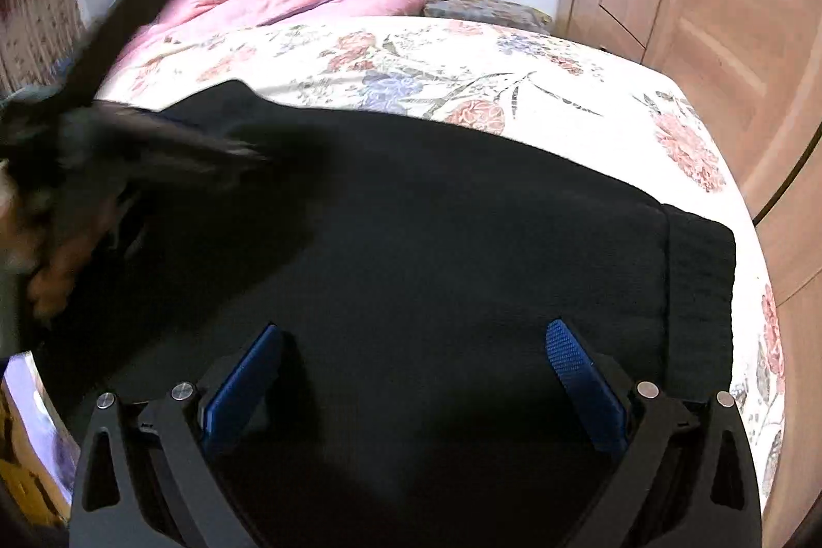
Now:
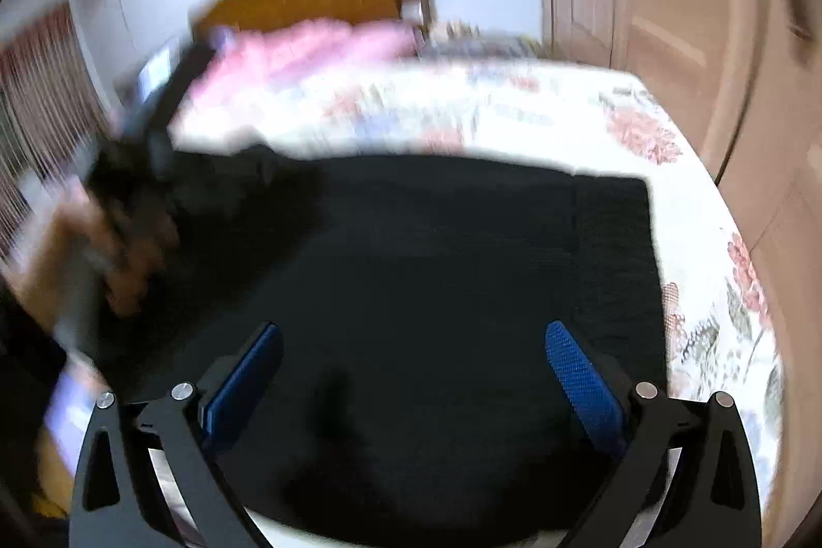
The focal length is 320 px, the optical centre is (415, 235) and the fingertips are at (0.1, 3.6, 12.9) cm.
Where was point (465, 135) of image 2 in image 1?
[504, 113]
